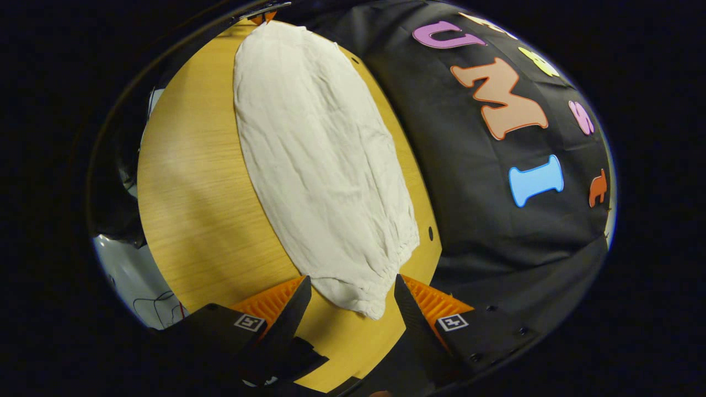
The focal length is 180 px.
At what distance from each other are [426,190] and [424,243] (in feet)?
0.908

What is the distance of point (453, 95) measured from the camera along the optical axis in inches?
18.69

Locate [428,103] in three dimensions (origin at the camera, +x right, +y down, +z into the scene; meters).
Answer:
(0.299, -0.456, 0.560)

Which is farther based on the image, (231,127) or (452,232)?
(452,232)

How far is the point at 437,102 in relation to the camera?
53.3 cm

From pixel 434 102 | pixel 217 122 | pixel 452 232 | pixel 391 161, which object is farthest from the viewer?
pixel 452 232

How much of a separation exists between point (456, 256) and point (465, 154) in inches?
21.95

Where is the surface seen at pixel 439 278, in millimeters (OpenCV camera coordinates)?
(478, 483, 824)

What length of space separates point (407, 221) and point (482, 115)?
541mm

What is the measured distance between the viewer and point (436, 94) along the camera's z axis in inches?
20.39

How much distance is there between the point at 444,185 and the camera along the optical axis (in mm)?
652

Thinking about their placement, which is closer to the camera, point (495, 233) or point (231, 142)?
point (231, 142)

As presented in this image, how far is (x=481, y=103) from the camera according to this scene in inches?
16.45

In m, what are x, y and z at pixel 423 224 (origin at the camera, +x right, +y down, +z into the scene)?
(0.229, 0.081, 0.545)

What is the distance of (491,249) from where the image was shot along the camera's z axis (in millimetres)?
610

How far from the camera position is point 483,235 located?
610 mm

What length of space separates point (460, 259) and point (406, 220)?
0.604 m

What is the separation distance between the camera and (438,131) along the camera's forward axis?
1.905ft

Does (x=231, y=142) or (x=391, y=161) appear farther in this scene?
(x=391, y=161)

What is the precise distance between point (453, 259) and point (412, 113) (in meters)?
0.811

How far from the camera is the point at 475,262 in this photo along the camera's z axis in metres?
0.683

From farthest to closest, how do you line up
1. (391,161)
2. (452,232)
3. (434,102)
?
(452,232) → (434,102) → (391,161)

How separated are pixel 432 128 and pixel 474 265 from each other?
763 mm
